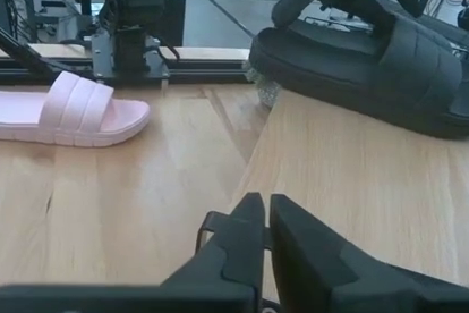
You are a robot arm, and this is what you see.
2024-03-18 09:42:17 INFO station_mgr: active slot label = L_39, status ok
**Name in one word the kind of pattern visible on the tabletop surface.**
Woodgrain

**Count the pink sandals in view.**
One

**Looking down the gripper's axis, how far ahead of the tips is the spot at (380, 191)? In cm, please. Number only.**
12.3

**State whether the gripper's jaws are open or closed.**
Closed

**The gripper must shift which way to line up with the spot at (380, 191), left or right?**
right

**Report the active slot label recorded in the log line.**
L_39

